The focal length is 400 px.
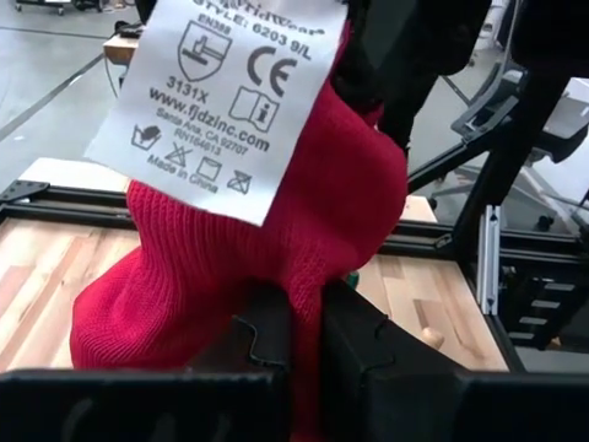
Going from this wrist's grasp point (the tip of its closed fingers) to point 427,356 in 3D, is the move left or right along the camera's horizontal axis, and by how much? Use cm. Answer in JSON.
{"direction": "right", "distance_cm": 2.0}

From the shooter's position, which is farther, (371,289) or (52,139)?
(52,139)

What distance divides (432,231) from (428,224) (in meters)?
0.018

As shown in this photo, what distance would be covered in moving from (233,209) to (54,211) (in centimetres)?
65.1

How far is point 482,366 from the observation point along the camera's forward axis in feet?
1.682

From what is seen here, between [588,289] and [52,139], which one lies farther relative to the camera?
[52,139]

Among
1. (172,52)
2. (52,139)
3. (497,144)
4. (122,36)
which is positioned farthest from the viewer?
(52,139)

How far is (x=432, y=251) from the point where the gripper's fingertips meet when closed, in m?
0.599

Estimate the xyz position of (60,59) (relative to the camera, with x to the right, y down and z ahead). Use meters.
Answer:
(-2.383, -1.648, 3.835)

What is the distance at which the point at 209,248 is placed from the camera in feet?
0.301

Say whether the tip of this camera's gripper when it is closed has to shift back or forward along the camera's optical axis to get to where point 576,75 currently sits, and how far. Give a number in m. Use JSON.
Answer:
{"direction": "forward", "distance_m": 0.041}

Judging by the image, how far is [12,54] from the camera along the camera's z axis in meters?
3.783

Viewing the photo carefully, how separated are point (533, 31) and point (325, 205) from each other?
0.380ft

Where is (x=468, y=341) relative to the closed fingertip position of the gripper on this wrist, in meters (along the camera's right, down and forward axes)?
(0.228, 0.140, 0.432)

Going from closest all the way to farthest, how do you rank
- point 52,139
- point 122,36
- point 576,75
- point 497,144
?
point 576,75
point 497,144
point 122,36
point 52,139

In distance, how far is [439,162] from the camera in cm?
58.1

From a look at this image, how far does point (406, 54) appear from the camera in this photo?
0.114 meters

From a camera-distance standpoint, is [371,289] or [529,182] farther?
[529,182]

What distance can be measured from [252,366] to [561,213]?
115.84 inches

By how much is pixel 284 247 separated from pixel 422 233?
649mm

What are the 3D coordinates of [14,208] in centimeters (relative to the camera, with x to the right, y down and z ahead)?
(-45.1, -2.1, 59.6)

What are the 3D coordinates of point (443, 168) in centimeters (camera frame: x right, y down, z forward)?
(20.9, -7.3, 58.1)

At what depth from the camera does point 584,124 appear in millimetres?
2257

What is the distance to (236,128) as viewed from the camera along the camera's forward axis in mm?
77

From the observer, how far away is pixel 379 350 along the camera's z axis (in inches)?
2.53

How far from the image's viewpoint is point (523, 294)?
70.6cm

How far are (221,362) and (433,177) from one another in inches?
22.55
